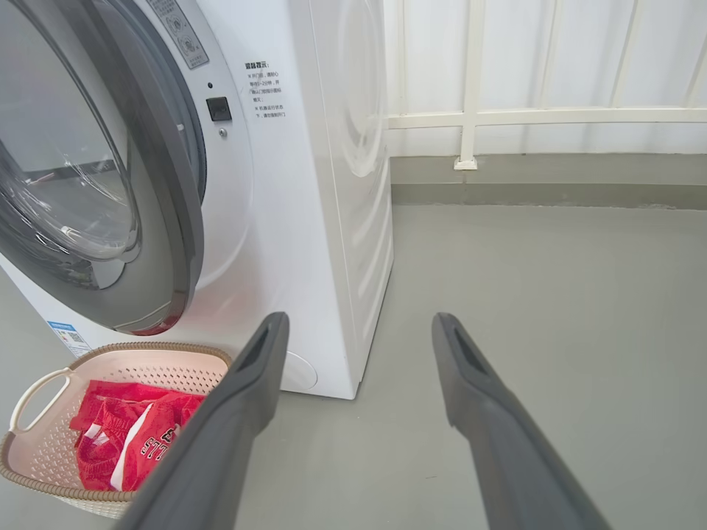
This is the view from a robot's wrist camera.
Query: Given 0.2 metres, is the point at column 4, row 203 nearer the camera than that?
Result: No.
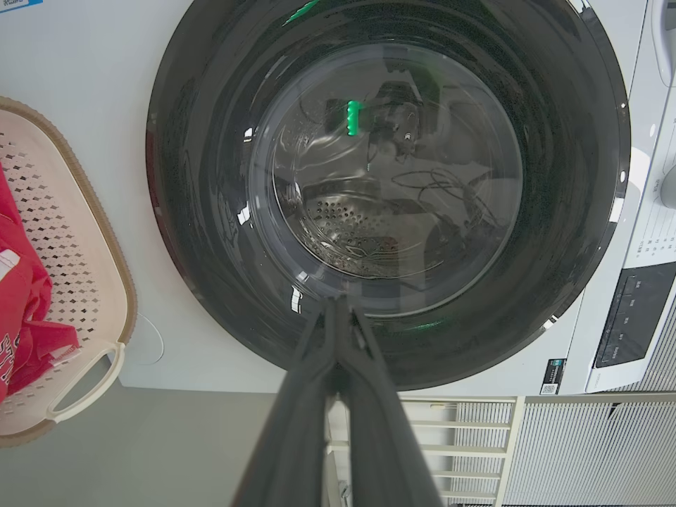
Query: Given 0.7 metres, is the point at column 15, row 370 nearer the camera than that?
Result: Yes.
